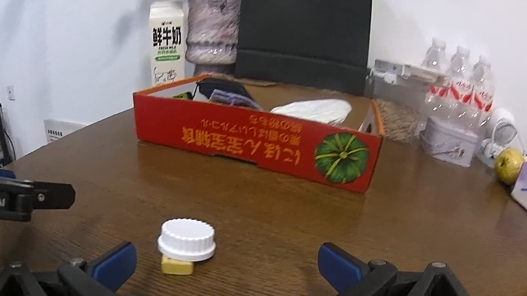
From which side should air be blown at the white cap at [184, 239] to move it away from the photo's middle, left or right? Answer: Right
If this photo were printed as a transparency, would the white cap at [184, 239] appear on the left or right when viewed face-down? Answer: Right
